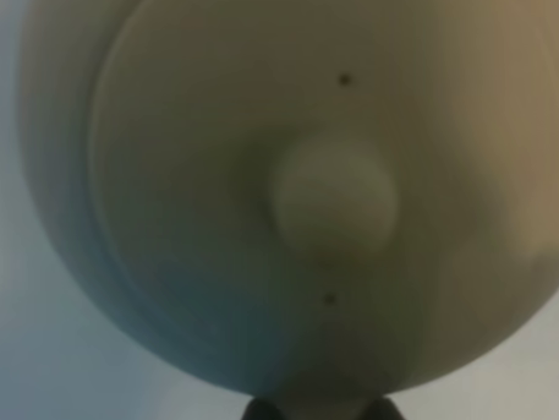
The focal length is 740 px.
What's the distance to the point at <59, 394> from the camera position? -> About 0.254 m.
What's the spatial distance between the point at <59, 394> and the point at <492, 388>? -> About 0.145 m.
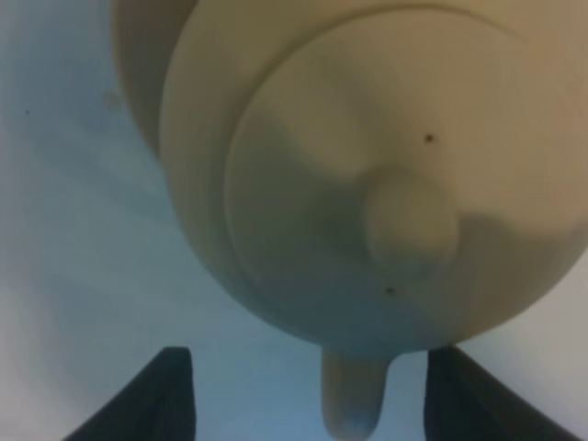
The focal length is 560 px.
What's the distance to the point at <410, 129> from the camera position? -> About 0.087 m.
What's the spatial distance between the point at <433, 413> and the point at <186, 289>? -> About 0.113 m.
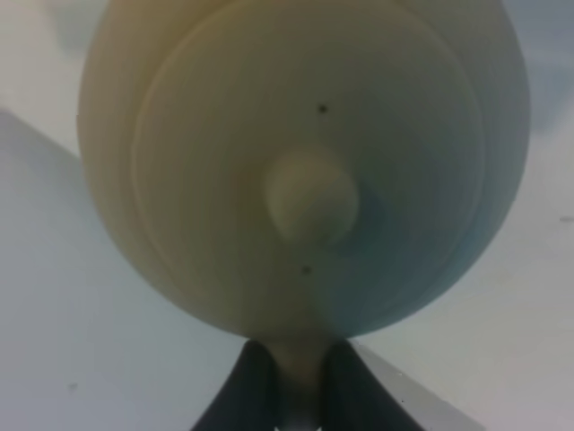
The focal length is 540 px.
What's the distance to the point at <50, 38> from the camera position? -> About 0.238 m.
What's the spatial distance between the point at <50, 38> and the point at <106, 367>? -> About 0.181 m.
